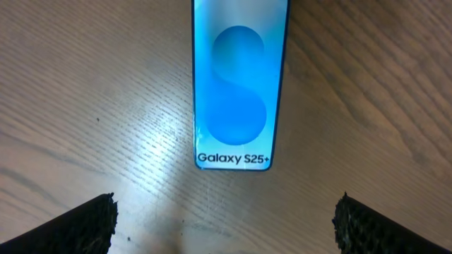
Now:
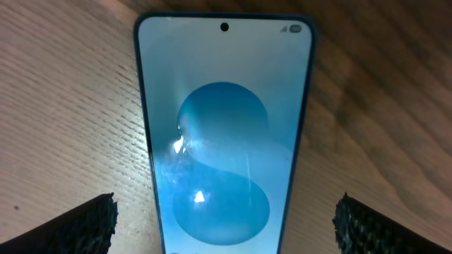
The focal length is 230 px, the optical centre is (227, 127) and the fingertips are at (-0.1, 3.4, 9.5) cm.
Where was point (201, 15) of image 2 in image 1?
out of view
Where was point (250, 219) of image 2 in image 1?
[253, 123]
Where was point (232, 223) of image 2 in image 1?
[241, 126]
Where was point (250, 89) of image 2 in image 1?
[253, 29]
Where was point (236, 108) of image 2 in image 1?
[245, 41]
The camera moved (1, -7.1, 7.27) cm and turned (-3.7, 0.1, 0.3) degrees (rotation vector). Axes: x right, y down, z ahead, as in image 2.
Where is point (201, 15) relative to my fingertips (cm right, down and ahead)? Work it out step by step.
Same point in image 1: out of view, so can't triangulate
Estimated depth ≈ 9.3 cm
Right of the camera = (x - centre x) × depth / focal length = (201 - 227) × 9.3 / 230 = -1.1 cm
Down from the camera = (y - centre y) × depth / focal length = (15 - 127) × 9.3 / 230 = -4.5 cm
From the fingertips = (right, down, depth) - fingertips = (-1.1, -4.5, 9.3) - (-0.1, 3.4, 9.5) = (-1.0, -7.9, -0.2) cm
Between the fingers? no
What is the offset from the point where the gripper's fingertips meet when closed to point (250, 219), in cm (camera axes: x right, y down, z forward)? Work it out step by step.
Same point in image 1: (253, 123)
Lens distortion: small
With the camera's turn undone = (253, 123) rotated by (3.7, -0.1, -0.3) degrees = (253, 108)
Parallax in y = 108 - 219 = -111 px
Pixels from centre = 108 - 127 = -19 px
Depth = (focal length × move down - pixels from centre × move ahead) / parallax = (230 × (-7.1) - (-19) × 7.27) / (-111) = (-1633 - (-138.13)) / (-111) = -1494.87 / (-111) = 13.5 cm
Right of the camera = (x - centre x) × depth / focal length = (250 - 227) × 13.5 / 230 = 1.4 cm
Down from the camera = (y - centre y) × depth / focal length = (219 - 127) × 13.5 / 230 = 5.4 cm
From the fingertips = (right, down, depth) - fingertips = (1.4, 5.4, 13.5) - (-0.1, 3.4, 9.5) = (1.5, 2.0, 4.0) cm
Between the fingers? no
